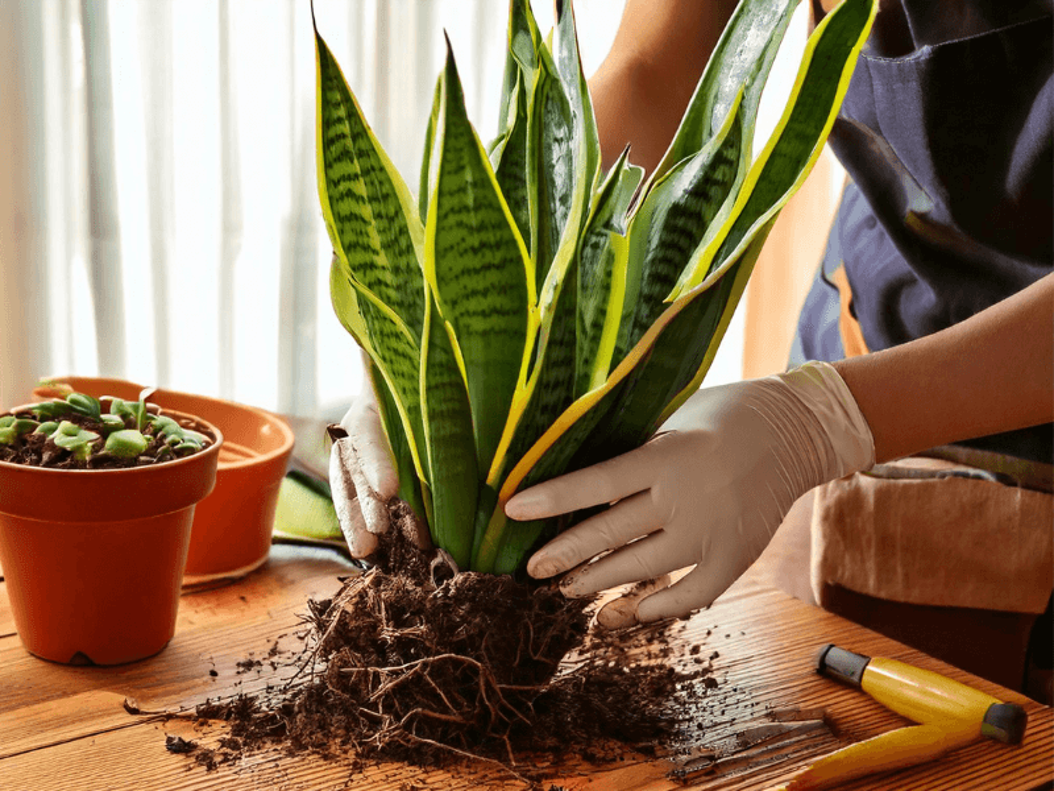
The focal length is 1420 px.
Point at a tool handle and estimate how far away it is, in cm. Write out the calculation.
Location: (925, 695)
Edges: (817, 658), (1023, 729)
Size in the image = √((1023 - 817)² + (729 - 658)²) = 218 px
Real size ≈ 12.2 cm
Depth = focal length · real size / size in the image = 1420 · 12.2 / 218 = 79.5 cm
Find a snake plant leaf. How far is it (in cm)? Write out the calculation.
Location: (476, 268)
Edges: (448, 42), (488, 466)
Size in the image = √((488 - 448)² + (466 - 42)²) = 426 px
Real size ≈ 20.9 cm
Depth = focal length · real size / size in the image = 1420 · 20.9 / 426 = 69.7 cm
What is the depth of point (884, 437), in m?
0.900
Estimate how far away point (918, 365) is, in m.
0.894
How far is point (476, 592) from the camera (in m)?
0.748
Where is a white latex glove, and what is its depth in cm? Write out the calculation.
Location: (700, 492)
Edges: (536, 576), (855, 402)
Size in the image = √((855 - 536)² + (576 - 402)²) = 363 px
Real size ≈ 20.8 cm
Depth = focal length · real size / size in the image = 1420 · 20.8 / 363 = 81.4 cm
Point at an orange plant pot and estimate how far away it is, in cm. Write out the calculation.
Location: (236, 476)
Edges: (125, 381), (268, 553)
Size in the image = √((268 - 125)² + (553 - 381)²) = 224 px
Real size ≈ 15.3 cm
Depth = focal length · real size / size in the image = 1420 · 15.3 / 224 = 97.0 cm
